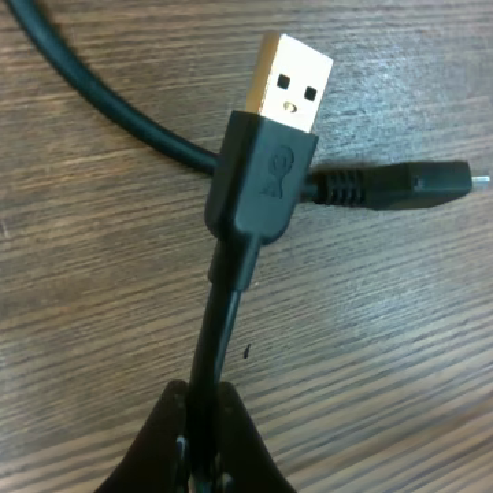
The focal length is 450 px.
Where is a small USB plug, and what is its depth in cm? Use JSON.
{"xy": [292, 70], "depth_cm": 7.5}
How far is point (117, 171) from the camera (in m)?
0.109
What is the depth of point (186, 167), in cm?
11.5
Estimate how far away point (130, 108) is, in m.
0.105
